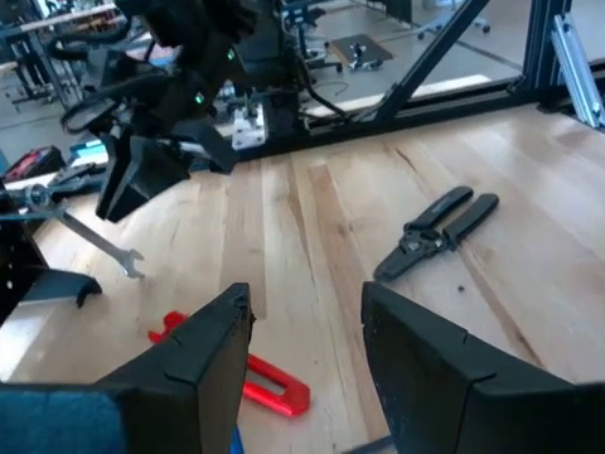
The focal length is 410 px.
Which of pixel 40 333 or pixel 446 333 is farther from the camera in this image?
pixel 40 333

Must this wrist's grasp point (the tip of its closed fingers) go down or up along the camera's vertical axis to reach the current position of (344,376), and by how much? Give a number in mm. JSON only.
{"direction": "down", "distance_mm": 81}

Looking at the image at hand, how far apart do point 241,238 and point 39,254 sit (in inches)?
8.16

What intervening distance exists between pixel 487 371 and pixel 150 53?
37.4 centimetres

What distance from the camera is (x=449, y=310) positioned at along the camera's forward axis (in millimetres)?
310

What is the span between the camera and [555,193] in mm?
413

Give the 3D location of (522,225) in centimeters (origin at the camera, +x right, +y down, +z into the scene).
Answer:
(19.7, -0.2, 38.0)

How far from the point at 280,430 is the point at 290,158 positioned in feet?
1.341

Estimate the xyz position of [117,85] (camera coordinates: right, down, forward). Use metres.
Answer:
(-0.148, -0.114, 0.317)

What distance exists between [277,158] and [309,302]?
30.8 cm

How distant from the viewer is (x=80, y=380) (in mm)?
306

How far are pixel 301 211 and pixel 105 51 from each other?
24.7 cm

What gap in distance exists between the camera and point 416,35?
14.013ft

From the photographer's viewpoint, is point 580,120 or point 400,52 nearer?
point 580,120

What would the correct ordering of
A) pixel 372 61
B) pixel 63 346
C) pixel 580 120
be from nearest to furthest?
pixel 63 346, pixel 580 120, pixel 372 61

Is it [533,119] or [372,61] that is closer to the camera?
[533,119]

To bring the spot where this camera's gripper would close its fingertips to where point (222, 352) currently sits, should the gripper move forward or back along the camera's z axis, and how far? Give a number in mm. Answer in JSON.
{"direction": "back", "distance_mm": 43}

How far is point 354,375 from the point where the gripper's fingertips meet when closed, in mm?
186

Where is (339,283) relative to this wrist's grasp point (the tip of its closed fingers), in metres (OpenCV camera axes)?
(0.029, 0.028, 0.245)

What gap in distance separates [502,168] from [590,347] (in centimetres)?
24.8

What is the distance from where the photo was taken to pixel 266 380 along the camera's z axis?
0.278 m

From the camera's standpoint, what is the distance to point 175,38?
13.60 inches

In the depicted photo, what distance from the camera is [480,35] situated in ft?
12.790

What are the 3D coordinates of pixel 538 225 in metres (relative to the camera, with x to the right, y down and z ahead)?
(0.210, -0.002, 0.376)

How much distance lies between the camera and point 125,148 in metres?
0.356

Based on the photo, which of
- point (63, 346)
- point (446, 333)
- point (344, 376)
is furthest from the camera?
point (63, 346)

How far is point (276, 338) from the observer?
1.027 ft
